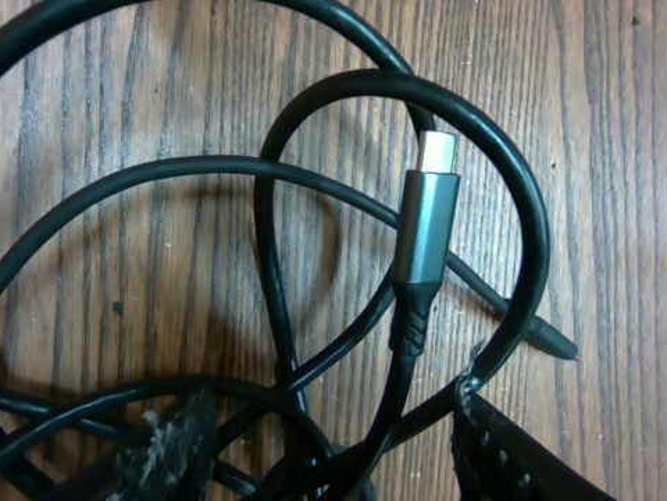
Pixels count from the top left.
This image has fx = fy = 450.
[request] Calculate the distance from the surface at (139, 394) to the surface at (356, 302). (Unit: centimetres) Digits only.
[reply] 6.3
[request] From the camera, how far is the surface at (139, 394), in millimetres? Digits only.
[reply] 114
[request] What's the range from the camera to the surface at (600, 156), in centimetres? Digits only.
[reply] 16.2
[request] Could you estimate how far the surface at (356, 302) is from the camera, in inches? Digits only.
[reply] 5.4
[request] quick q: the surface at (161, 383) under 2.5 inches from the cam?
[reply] no
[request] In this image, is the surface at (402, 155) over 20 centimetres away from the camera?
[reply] no
